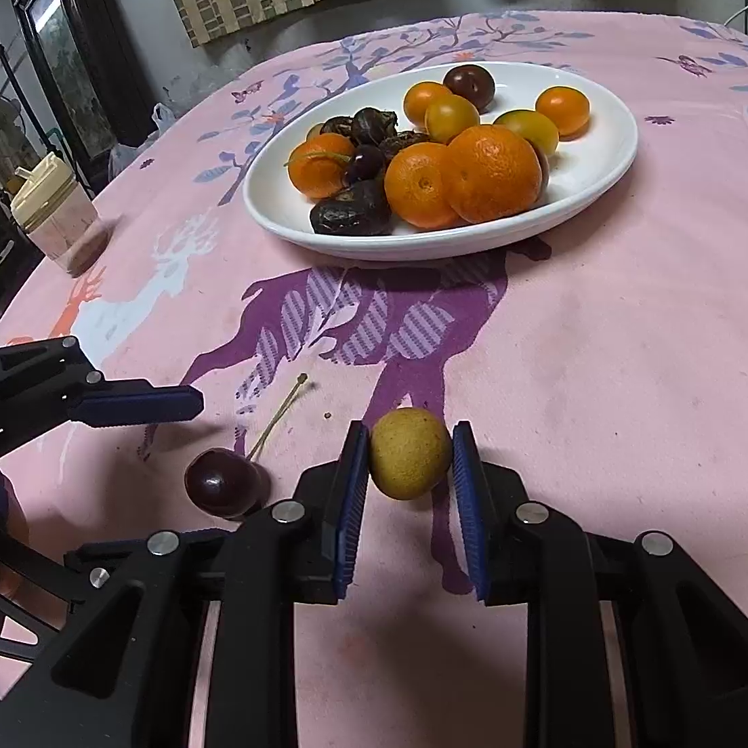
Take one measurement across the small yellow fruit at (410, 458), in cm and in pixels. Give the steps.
True span: about 2.7 cm
Opposite edges: (410, 406), (410, 501)
Span in the image = 501 - 406 = 95 px
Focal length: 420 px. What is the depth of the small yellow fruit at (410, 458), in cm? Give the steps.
Distance from the camera = focal length * true span / span in the image = 420 * 2.7 / 95 = 11.9 cm
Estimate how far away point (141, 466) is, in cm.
16.9
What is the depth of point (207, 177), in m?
0.369
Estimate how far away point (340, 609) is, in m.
0.114
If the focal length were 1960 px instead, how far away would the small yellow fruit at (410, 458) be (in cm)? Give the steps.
Distance from the camera = focal length * true span / span in the image = 1960 * 2.7 / 95 = 55.7 cm
